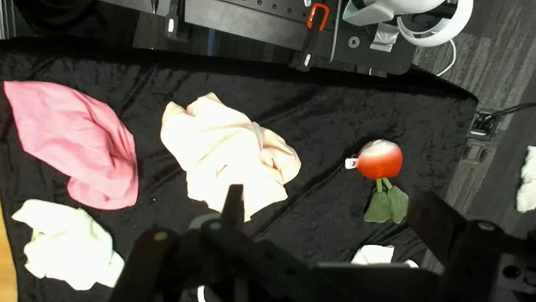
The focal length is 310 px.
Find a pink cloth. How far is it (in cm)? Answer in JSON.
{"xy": [79, 147], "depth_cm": 51.9}
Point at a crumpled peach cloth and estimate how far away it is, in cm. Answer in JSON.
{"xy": [222, 151], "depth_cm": 53.7}
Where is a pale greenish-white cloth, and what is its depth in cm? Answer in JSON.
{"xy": [69, 245], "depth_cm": 61.4}
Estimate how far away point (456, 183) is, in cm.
165.8
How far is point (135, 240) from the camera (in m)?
0.669
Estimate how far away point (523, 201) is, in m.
1.681
